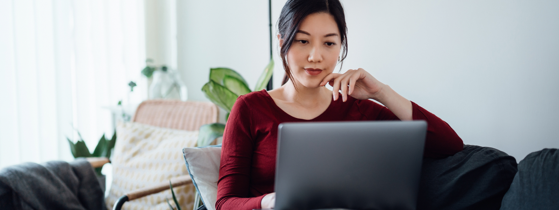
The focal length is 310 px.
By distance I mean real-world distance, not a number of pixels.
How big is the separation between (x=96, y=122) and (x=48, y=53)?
556mm

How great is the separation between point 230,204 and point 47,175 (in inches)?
42.2

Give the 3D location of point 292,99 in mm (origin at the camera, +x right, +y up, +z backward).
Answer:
(48, 21, -1119)

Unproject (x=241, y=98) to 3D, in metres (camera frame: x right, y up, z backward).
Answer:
(-0.13, 0.02, -1.05)

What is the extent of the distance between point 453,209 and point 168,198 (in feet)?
4.15

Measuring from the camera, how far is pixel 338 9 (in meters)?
1.01

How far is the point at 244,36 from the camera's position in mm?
2168

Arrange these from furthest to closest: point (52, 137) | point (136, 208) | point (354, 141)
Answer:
point (52, 137) > point (136, 208) > point (354, 141)

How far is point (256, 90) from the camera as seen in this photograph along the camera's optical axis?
1552 millimetres

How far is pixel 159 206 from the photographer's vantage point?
159cm

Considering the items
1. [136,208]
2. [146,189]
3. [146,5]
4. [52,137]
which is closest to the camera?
[146,189]

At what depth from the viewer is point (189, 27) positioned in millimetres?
2580

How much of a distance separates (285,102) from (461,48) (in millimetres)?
637

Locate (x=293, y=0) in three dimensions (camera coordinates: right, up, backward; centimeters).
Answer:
(4, 34, -101)

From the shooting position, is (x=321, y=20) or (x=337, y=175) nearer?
(x=337, y=175)

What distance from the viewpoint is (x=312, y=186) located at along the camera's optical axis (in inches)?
22.9

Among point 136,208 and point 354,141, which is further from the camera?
point 136,208

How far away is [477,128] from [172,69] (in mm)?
2072

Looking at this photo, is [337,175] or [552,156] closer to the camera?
[337,175]

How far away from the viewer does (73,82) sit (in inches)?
82.5

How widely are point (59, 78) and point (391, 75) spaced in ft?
6.63

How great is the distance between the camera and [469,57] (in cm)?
107

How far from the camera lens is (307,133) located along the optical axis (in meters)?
0.56
